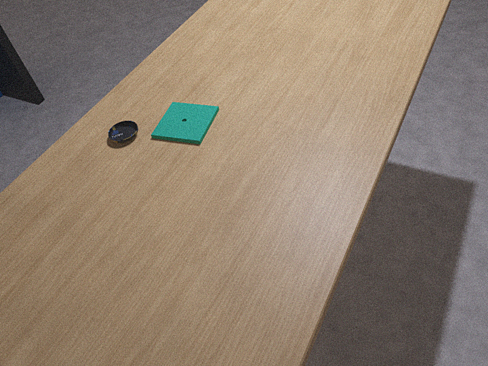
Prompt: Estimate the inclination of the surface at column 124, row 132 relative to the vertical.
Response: Around 90 deg

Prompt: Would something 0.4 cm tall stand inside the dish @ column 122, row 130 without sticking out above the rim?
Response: Yes

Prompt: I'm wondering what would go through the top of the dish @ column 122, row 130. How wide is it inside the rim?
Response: Around 5.3 cm

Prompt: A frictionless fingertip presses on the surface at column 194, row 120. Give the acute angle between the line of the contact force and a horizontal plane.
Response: Around 90 deg

